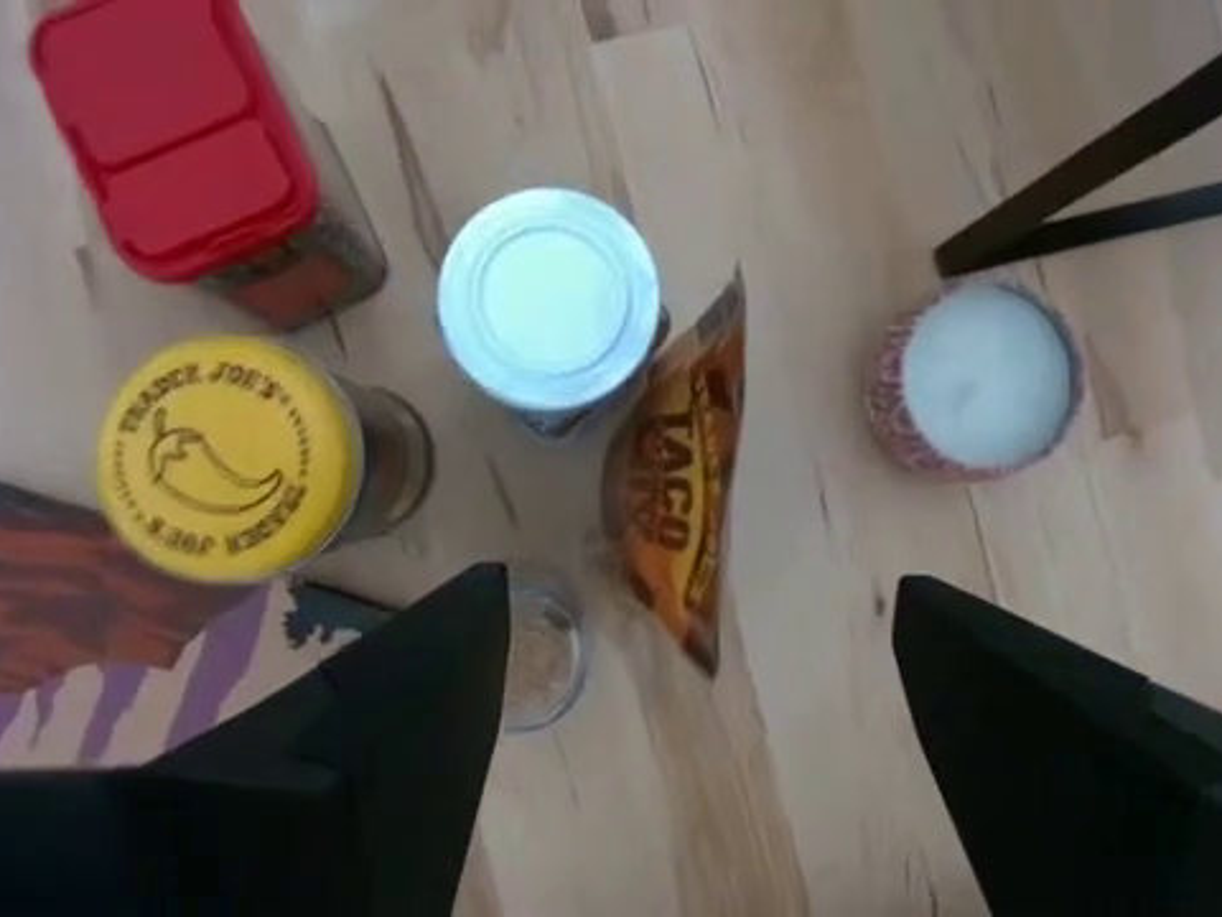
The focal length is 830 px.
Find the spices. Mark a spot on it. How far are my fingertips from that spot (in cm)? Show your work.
Where the fingertips would meet: pixel (709, 603), depth: about 10.9 cm
Spices: pixel (551, 301), depth: about 16.4 cm
Ahead = object depth - fingertip depth = 16.4 - 10.9 = 5.5 cm
Right of the fingertips: about -2.6 cm
Down from the fingertips: about -5.1 cm
Straight-line distance = sqrt(ahead^2 + right^2 + down^2) = sqrt(5.5^2 + (-2.6)^2 + (-5.1)^2) = 7.9 cm
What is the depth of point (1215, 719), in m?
0.07
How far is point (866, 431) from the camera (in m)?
0.28
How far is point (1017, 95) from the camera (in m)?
0.28
